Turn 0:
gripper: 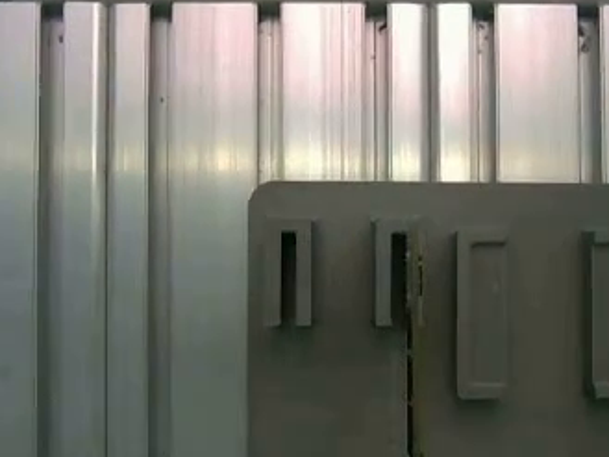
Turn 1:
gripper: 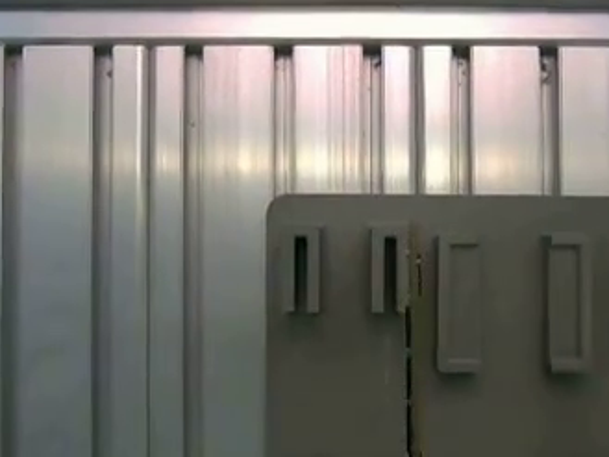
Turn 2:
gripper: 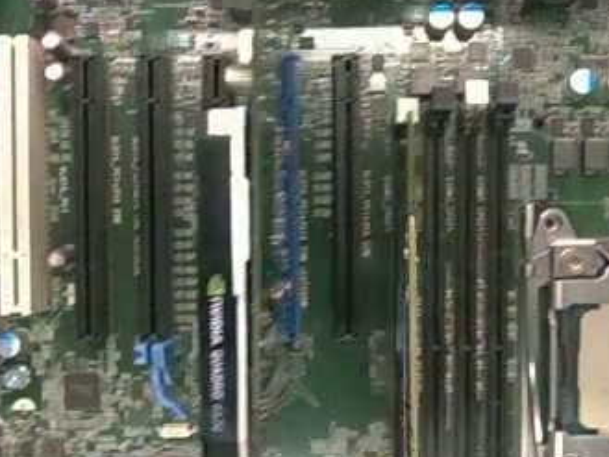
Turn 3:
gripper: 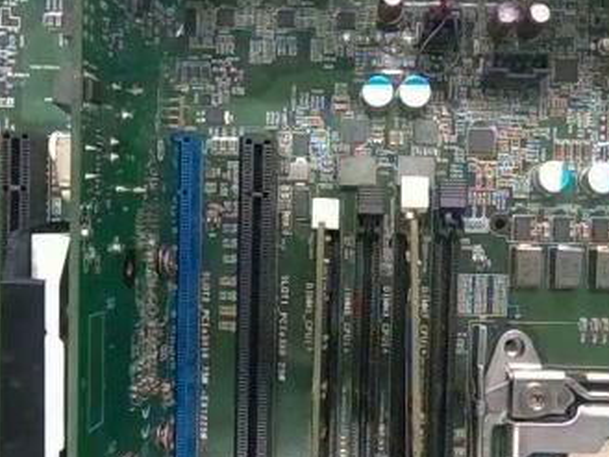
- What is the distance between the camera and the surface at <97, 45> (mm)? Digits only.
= 131
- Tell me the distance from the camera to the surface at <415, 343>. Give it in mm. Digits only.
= 179
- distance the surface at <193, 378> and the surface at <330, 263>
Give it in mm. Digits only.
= 47
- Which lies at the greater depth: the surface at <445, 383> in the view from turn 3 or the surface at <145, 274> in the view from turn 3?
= surface at <445, 383> in the view from turn 3
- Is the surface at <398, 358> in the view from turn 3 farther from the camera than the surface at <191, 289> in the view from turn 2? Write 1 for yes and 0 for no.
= 0
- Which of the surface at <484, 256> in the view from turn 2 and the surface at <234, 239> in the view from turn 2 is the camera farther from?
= surface at <484, 256> in the view from turn 2
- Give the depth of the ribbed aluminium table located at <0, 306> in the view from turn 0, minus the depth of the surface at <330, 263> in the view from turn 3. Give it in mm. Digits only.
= 85
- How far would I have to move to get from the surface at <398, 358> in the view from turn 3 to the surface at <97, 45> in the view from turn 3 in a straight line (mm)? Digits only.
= 105
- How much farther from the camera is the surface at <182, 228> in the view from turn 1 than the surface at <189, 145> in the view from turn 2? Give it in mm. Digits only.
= 89
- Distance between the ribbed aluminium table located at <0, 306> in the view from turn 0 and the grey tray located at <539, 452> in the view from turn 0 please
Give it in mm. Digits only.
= 201
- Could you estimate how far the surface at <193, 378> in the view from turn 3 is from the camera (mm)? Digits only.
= 195
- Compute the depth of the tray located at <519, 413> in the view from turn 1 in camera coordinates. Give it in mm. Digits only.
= 309
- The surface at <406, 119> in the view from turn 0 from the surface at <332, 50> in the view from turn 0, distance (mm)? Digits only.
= 37
